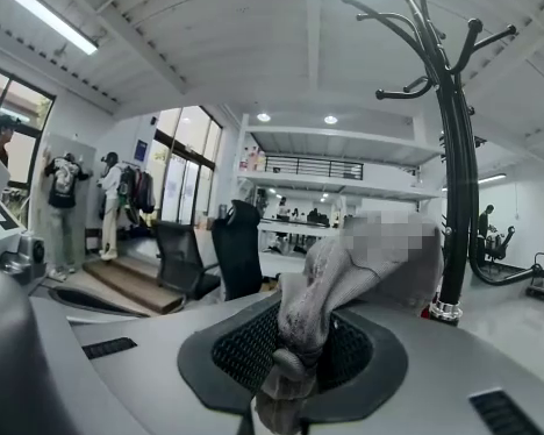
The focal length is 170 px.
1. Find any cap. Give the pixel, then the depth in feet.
340,265, 0.3 feet
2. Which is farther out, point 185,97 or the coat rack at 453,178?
point 185,97
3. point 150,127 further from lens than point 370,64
yes
